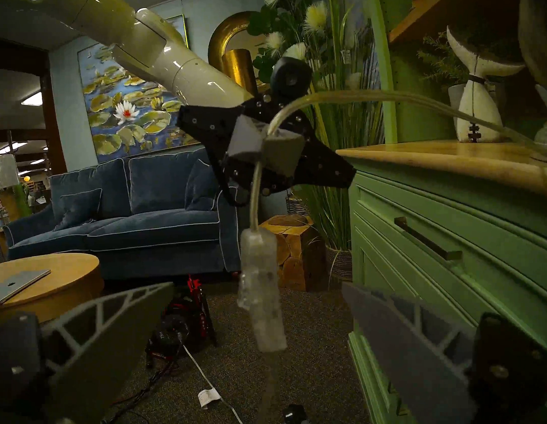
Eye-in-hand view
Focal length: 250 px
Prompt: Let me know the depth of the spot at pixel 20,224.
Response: around 1688 millimetres

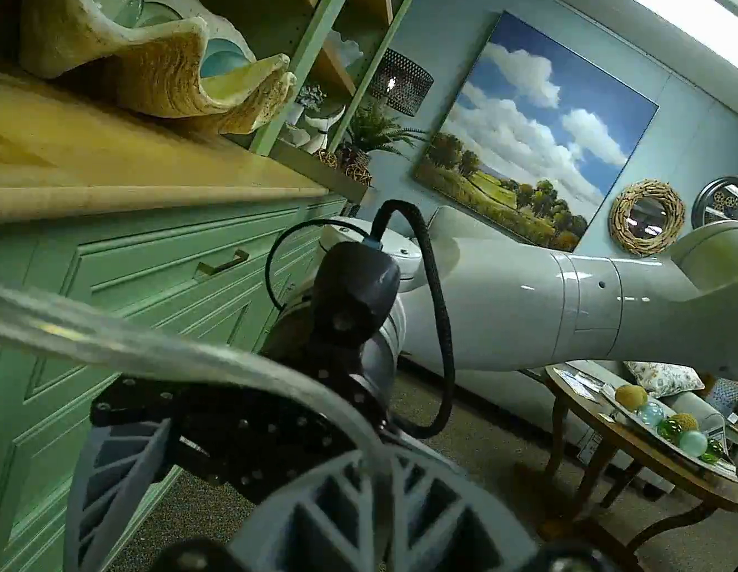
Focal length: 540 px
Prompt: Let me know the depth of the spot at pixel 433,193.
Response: around 3566 millimetres

